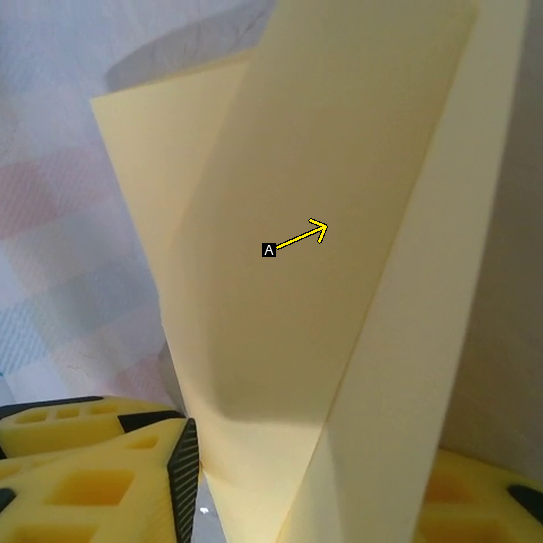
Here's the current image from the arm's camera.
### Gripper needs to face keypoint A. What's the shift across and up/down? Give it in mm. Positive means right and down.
(+9, -50)

